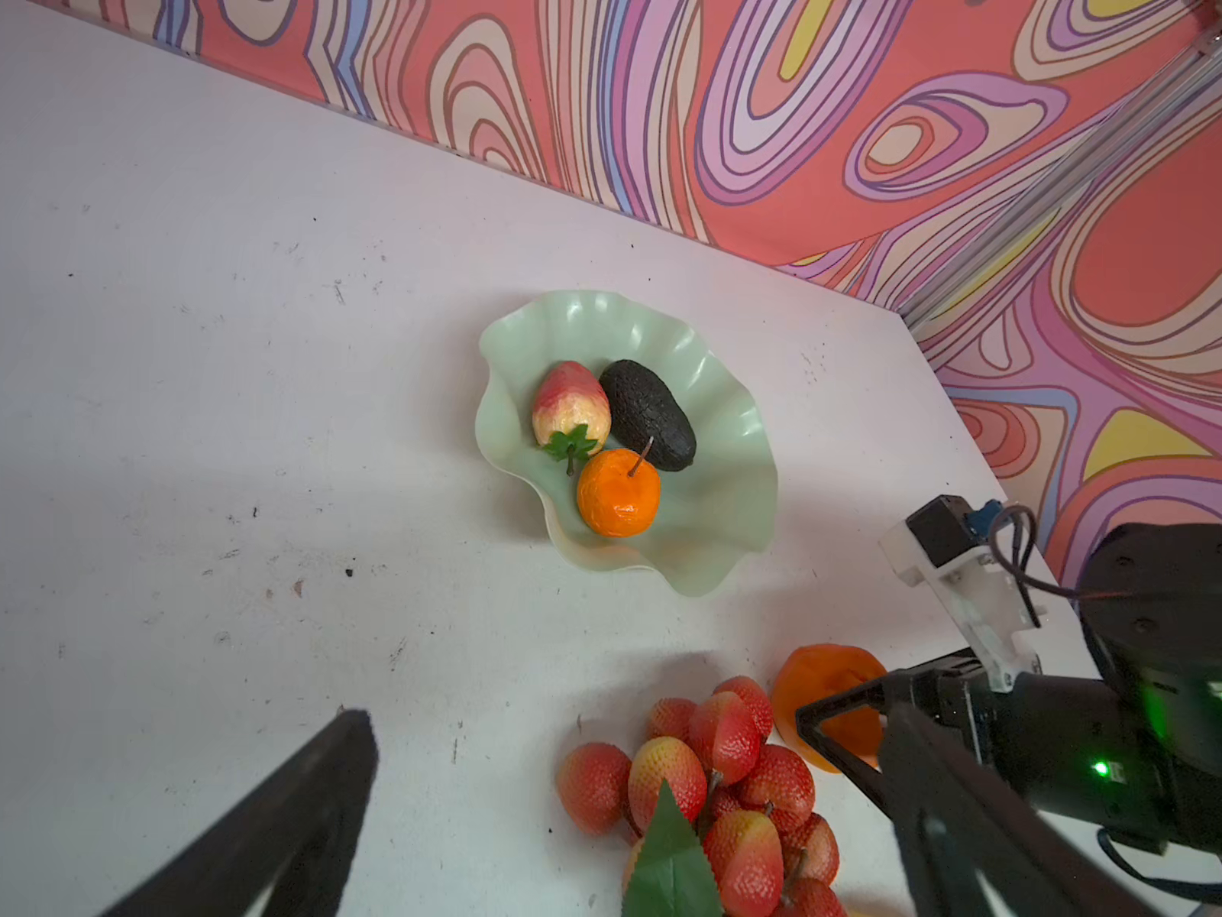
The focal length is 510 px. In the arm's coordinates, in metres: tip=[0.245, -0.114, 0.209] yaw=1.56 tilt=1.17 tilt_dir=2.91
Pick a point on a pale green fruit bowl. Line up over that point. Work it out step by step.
Pale green fruit bowl: at (723, 476)
Where the gripper would land: (412, 824)
Error right in the picture ~ 0.185 m
Error up in the picture ~ 0.215 m
Picture right, in the arm's axes = (cos(yaw), sin(yaw)) = (cos(1.56), sin(1.56)) = (0.011, 1.000)
Picture up, in the arm's axes = (-sin(yaw), cos(yaw)) = (-1.000, 0.011)
Move = error right * picture right + error up * picture up = 0.185 * (0.011, 1.000) + 0.215 * (-1.000, 0.011) = (-0.213, 0.187) m
Goal = tip + move = (0.245, -0.114) + (-0.213, 0.187) = (0.032, 0.073) m
Distance to move = sqrt((-0.213)**2 + 0.187**2) = 0.283 m
Lined up to begin with (within 0.02 m)? 0.283 >= 0.02, so no
